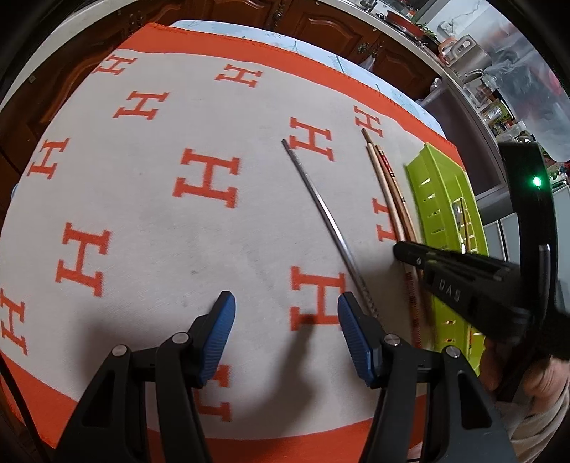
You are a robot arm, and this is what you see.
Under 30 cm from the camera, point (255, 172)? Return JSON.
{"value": true}

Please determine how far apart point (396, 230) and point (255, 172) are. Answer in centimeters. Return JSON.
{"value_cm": 14.6}

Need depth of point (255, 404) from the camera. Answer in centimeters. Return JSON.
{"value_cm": 11.6}

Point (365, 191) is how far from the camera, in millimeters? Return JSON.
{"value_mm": 202}

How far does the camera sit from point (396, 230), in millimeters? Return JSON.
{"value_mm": 201}

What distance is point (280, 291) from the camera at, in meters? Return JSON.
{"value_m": 0.146}

